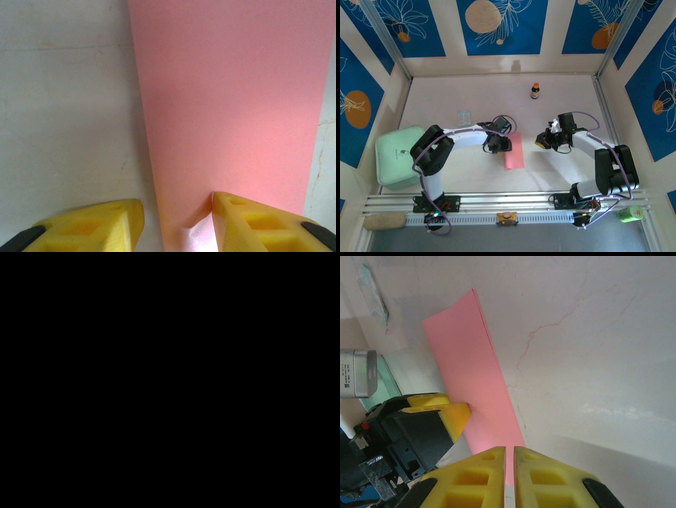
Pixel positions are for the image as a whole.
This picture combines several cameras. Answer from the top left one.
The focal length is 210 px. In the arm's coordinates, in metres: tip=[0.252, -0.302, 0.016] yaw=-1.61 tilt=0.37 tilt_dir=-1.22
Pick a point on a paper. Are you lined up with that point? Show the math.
Paper: pixel (225, 94)
Spot straight below the gripper: (171, 202)
Error right in the image ≈ 0.024 m
Error up in the image ≈ 0.047 m
Image right, in the arm's axes = (cos(yaw), sin(yaw)) = (cos(-1.61), sin(-1.61)) = (-0.039, -0.999)
Image up, in the arm's axes = (-sin(yaw), cos(yaw)) = (0.999, -0.039)
Move = error right · image right + error up · image up = 0.024 · (-0.039, -0.999) + 0.047 · (0.999, -0.039) = (0.046, -0.026) m
Target = tip + move = (0.252, -0.302) + (0.046, -0.026) = (0.298, -0.328) m
Length of the move = √(0.046² + (-0.026)²) = 0.053 m
Lined up (within 0.02 m)? 0.053 ≥ 0.02, so no
